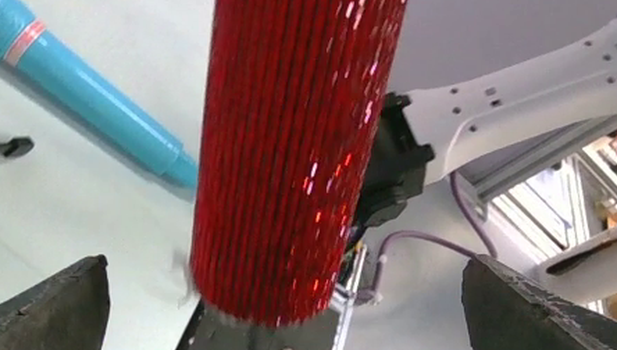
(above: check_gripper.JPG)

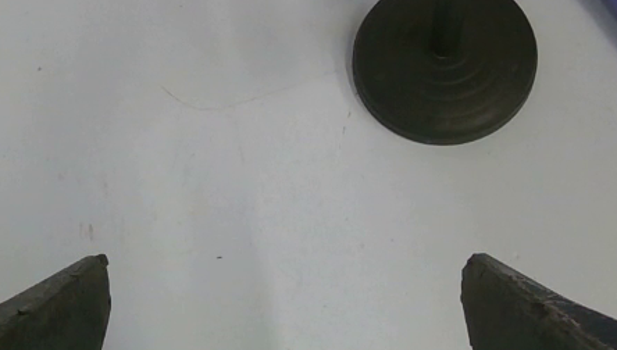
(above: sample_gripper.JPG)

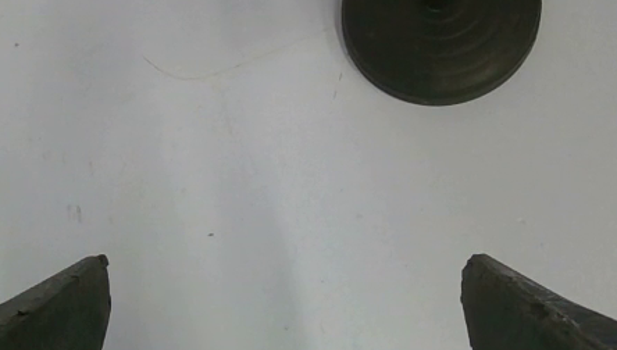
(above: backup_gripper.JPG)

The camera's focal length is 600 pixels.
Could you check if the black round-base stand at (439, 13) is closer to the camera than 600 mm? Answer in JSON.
{"answer": true}

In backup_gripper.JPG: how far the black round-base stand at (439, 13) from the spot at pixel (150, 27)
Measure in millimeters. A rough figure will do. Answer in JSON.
{"answer_mm": 179}

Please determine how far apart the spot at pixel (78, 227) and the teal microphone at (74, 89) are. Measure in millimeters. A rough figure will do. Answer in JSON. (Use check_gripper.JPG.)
{"answer_mm": 103}

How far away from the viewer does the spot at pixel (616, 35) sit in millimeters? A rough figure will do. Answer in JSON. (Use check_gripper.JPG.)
{"answer_mm": 457}

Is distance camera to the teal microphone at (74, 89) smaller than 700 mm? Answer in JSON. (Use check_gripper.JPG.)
{"answer": true}

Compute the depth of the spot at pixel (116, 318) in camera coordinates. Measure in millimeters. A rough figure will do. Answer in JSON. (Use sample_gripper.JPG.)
{"answer_mm": 355}

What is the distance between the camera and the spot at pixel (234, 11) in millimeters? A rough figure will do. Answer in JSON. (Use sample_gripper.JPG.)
{"answer_mm": 406}

